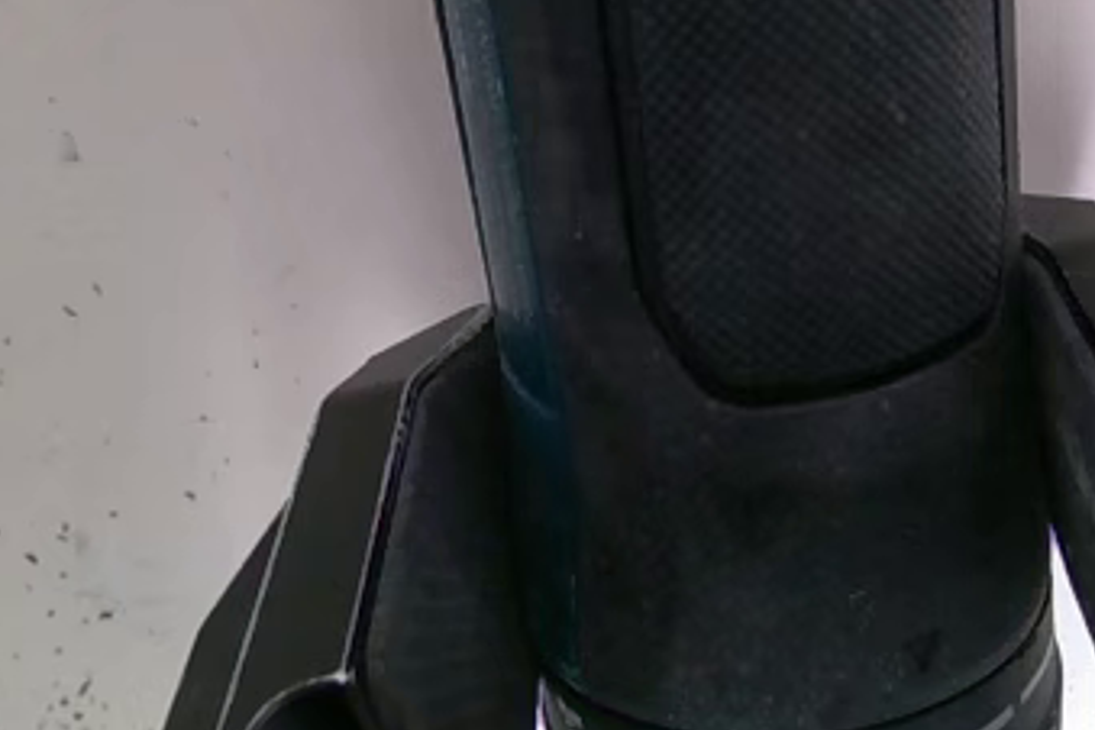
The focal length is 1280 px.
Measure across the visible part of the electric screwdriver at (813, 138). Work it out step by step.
Real size: about 3.3 cm
Opposite edges: (470, 167), (1011, 122)
Size in pixels = sqrt((1011 - 470)^2 + (167 - 122)^2) = 543 px
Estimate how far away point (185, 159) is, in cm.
10.0
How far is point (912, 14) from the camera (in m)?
0.07
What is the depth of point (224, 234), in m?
0.10
